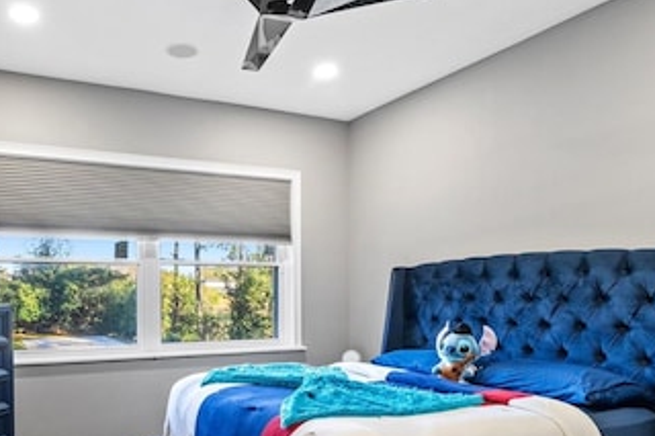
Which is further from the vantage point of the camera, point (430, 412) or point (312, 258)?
point (312, 258)

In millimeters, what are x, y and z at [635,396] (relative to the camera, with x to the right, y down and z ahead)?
(1338, 813, 2770)

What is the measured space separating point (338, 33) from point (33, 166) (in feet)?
6.95

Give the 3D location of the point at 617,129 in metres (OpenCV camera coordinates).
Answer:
(1.42, -0.41, 3.34)

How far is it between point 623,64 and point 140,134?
290 cm

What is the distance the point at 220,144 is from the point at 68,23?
5.15 ft

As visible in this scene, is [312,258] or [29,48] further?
[312,258]

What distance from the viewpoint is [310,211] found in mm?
4887

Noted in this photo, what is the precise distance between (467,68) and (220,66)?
5.38 ft

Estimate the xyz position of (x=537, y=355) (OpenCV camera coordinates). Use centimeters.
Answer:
(114, 79, 340)

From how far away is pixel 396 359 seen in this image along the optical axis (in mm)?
3651

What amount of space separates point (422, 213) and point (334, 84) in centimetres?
112

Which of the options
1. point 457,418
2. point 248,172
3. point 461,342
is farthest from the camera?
point 248,172

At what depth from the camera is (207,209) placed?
14.2 ft

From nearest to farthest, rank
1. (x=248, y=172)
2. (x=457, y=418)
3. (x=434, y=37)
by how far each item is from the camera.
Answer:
(x=457, y=418), (x=434, y=37), (x=248, y=172)

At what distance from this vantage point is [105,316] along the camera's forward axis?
3.89 m

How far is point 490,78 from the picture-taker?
403 cm

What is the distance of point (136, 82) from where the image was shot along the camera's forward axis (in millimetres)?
3971

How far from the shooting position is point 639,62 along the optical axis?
129 inches

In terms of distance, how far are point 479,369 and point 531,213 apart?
41.0 inches

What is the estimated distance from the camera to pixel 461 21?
351cm

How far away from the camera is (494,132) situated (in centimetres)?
396

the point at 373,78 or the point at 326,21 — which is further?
the point at 373,78
